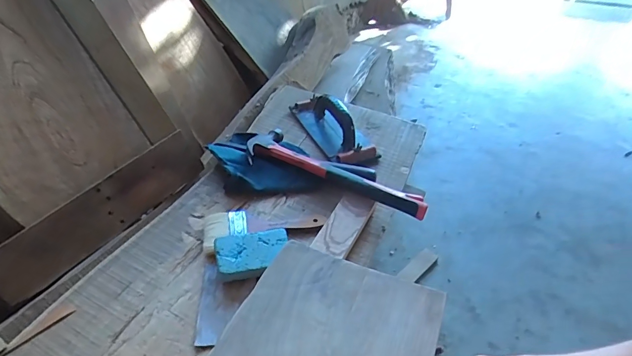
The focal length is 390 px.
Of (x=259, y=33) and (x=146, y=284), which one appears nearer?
(x=146, y=284)

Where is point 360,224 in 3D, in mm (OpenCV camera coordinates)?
(69, 72, 603)

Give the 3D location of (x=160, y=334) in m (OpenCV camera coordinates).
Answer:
(-0.188, 0.189, 0.475)

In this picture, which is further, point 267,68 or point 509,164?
point 509,164

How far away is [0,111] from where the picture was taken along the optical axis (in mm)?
542

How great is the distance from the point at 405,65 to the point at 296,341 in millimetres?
1572

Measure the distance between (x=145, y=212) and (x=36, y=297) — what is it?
0.667ft

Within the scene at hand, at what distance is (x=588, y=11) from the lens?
78.57 inches

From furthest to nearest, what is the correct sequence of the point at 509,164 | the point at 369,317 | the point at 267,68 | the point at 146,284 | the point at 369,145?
1. the point at 509,164
2. the point at 267,68
3. the point at 369,145
4. the point at 146,284
5. the point at 369,317

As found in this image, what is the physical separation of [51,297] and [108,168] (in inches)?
8.20

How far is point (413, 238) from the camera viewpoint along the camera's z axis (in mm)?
1020

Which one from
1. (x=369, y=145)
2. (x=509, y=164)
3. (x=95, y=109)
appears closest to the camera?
(x=95, y=109)

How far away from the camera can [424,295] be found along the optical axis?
1.435 feet

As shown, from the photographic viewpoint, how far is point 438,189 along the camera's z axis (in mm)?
1171

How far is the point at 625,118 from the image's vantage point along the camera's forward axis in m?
1.482

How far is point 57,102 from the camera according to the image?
599 millimetres

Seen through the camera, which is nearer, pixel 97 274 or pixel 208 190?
pixel 97 274

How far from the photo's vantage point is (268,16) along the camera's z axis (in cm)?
110.1

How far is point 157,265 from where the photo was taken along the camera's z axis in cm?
54.5

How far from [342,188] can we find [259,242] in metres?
0.178

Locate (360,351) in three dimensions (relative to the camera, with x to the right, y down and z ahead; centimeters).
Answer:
(4.3, 16.7, 38.0)

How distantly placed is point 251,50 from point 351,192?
0.546m

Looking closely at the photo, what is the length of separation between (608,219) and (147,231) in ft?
3.738
